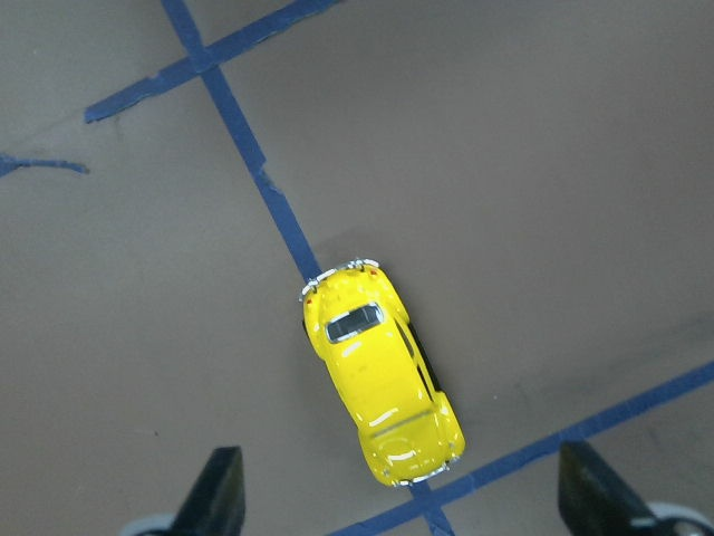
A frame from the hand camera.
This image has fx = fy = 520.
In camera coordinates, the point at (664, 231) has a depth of 253 mm.
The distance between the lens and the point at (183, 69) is 247 mm.
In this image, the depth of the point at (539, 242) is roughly 255 mm.
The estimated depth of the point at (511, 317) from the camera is 260 mm.
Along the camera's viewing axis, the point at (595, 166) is 250 mm out.
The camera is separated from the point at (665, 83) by 245 mm.
